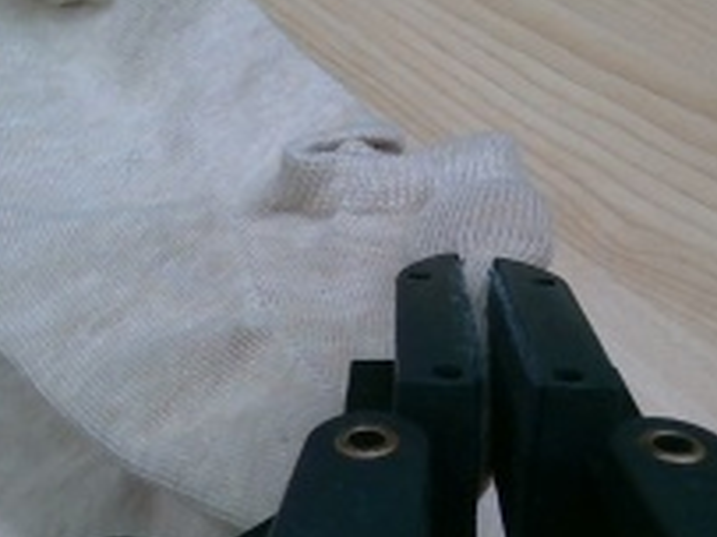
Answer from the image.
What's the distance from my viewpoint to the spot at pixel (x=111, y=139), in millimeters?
154 millimeters.
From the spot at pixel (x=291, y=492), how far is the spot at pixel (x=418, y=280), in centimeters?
3.8 centimeters.
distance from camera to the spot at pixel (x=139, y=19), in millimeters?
170 millimeters.
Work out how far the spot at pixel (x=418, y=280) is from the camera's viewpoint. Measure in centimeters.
9.5 centimeters.
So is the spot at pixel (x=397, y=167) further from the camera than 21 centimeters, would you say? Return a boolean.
False
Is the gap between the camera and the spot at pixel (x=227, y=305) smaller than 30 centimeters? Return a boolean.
True
